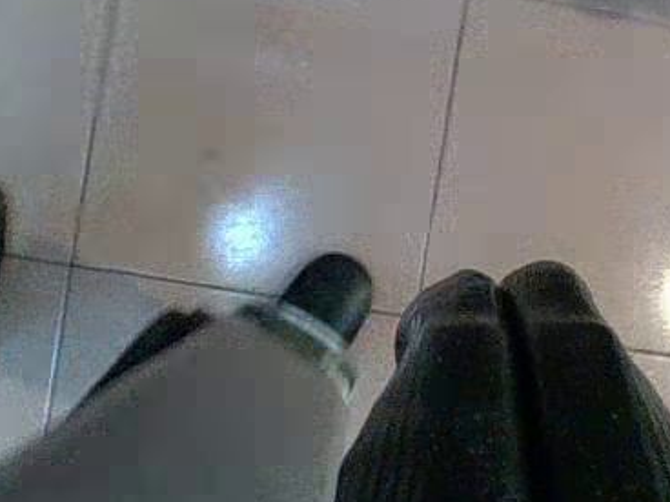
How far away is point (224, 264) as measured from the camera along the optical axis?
653 mm

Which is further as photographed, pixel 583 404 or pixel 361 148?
pixel 361 148

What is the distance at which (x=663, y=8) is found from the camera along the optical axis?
24.56 inches

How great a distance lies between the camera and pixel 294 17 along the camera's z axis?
641mm

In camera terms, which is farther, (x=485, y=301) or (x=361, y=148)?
(x=361, y=148)

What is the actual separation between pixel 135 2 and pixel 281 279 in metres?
0.265

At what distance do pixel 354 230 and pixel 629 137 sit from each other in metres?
0.261

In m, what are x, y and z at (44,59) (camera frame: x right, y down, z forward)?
(-0.242, -0.162, 0.650)

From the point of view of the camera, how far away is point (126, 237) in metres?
0.654

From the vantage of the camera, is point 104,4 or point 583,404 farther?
point 104,4

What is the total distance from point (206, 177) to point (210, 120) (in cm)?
4.9

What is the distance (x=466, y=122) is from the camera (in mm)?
637

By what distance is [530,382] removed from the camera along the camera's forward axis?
6.7cm

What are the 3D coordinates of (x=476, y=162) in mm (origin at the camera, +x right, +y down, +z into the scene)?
(125, -78, 637)

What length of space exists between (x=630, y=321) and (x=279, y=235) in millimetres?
325

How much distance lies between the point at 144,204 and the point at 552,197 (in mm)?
356

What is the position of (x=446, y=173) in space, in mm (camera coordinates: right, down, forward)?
(99, -68, 639)

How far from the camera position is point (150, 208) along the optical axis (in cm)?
65.3

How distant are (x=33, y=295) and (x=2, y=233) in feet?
0.194

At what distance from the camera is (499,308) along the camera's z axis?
8.2cm

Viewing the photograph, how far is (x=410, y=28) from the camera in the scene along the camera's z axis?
0.637m
